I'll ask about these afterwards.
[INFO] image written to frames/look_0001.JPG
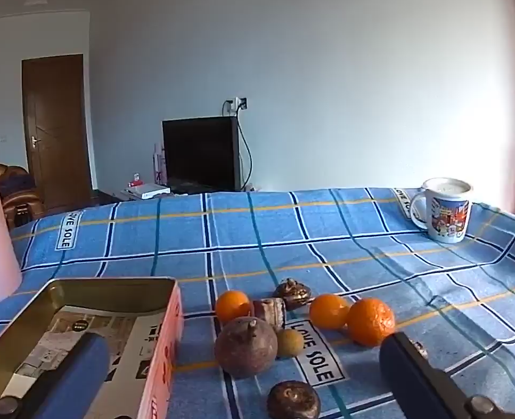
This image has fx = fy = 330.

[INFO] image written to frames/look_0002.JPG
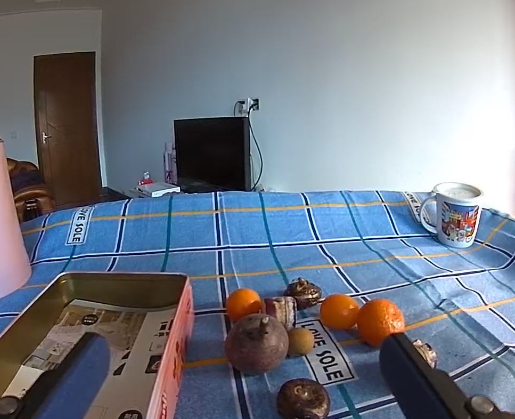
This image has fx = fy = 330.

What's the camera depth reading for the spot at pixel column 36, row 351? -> 236 mm
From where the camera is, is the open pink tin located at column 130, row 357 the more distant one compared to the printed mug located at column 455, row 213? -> nope
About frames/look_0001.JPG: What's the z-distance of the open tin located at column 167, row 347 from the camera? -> 232 mm
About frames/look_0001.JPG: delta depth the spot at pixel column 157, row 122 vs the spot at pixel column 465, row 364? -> 2439 mm
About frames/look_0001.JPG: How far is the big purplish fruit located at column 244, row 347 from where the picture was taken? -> 224 mm
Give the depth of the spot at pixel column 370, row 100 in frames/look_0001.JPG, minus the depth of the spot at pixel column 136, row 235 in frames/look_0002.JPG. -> 844 mm
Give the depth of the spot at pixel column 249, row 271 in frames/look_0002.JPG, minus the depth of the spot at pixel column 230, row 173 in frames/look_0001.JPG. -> -1407 mm
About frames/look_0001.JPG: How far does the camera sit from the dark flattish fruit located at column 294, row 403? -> 186 mm
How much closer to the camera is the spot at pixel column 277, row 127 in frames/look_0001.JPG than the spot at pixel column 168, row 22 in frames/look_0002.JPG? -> 694 mm
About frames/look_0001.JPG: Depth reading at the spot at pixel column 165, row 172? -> 2429 mm
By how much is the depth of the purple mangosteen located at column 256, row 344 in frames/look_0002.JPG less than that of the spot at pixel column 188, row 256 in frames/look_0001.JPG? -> 234 mm
